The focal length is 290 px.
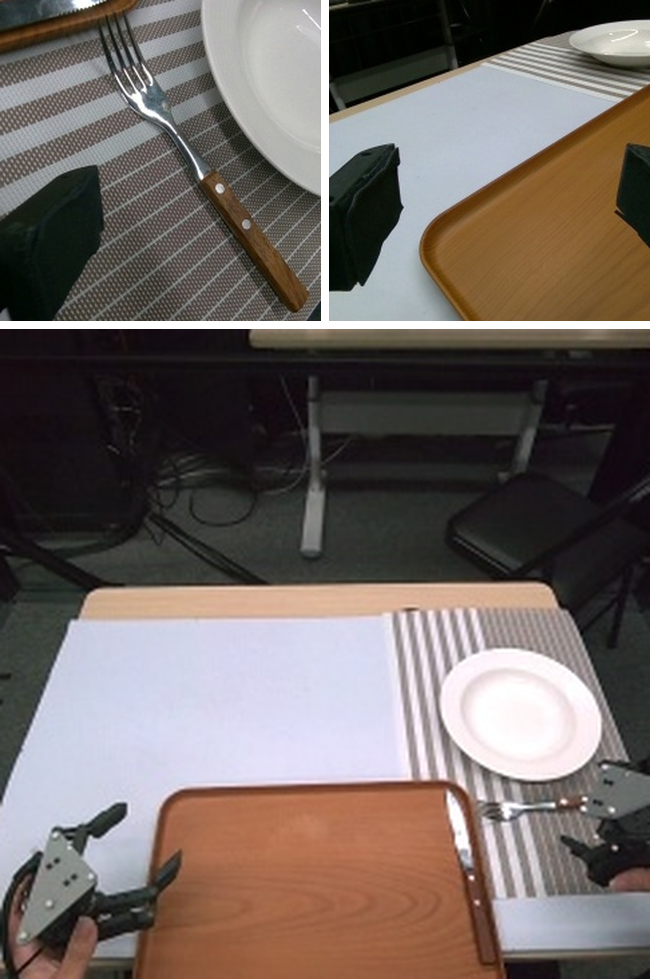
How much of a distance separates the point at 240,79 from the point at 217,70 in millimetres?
20

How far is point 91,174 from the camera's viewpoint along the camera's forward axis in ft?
0.288

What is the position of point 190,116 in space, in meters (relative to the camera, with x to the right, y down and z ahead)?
(0.020, -0.028, 0.184)

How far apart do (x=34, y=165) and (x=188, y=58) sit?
0.378 ft

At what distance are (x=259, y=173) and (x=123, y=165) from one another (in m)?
0.092

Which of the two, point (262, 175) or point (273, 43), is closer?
point (262, 175)

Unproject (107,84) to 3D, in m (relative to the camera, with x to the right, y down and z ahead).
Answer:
(-0.029, -0.043, 0.173)

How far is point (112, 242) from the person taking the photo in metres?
0.153

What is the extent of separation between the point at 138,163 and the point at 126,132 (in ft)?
0.062

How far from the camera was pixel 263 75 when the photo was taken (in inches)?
8.07

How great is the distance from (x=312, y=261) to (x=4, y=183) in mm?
190

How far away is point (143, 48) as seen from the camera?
186 millimetres

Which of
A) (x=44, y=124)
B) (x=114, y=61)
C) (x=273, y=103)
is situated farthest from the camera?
(x=273, y=103)

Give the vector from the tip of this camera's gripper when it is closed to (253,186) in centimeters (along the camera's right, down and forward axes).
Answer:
(3.6, 1.1, 7.7)

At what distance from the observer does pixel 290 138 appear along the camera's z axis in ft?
0.612

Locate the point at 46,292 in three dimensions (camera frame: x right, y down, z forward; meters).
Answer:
(-0.024, 0.028, 0.067)

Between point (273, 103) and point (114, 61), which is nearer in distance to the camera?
point (114, 61)

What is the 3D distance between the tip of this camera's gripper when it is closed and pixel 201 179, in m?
0.060

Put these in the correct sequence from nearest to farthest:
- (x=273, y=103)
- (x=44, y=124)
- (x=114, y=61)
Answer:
(x=44, y=124), (x=114, y=61), (x=273, y=103)

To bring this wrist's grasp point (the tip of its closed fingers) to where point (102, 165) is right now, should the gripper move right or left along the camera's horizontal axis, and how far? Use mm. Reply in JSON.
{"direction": "left", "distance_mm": 56}

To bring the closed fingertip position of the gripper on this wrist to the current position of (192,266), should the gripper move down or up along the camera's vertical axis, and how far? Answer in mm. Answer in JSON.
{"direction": "down", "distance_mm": 53}

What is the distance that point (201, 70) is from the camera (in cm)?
19.6

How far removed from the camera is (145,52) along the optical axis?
18.5 centimetres

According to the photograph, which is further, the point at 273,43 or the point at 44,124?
the point at 273,43

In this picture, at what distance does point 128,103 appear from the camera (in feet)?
0.566

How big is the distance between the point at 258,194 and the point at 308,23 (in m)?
0.159

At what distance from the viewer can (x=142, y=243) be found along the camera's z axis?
15.7 cm
